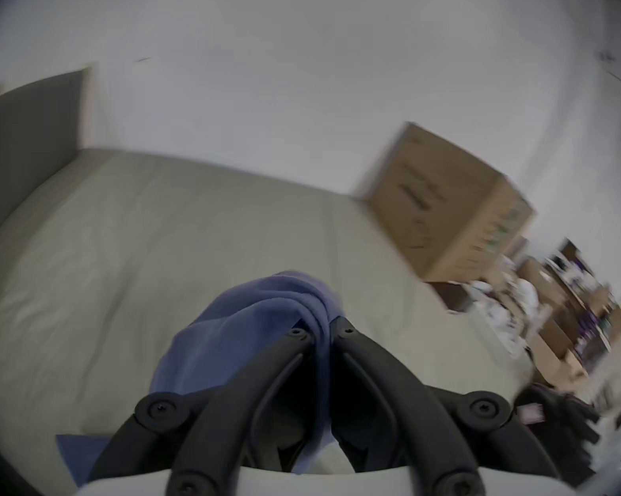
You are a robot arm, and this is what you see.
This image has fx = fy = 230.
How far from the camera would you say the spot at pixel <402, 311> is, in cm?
It's 63.7 cm away.
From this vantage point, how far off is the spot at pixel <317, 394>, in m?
Its depth is about 0.090 m.
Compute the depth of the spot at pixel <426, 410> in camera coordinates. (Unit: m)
Looks like 0.045 m.
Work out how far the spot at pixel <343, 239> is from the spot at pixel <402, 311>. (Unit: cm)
Close to 33.9 cm.
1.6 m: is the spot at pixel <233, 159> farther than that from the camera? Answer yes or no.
no
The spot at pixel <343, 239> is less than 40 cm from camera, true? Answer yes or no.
no
